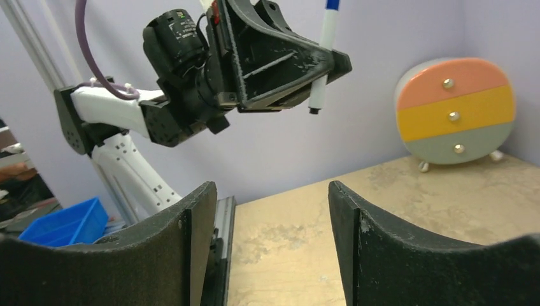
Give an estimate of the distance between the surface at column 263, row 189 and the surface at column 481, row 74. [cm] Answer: 60.8 centimeters
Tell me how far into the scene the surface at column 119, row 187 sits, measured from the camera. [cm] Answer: 75.9 centimeters
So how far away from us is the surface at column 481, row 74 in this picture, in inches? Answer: 22.4 inches
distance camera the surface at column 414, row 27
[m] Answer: 0.720 meters
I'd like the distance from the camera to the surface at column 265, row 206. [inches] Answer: 29.8 inches
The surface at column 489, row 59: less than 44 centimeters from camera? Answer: no
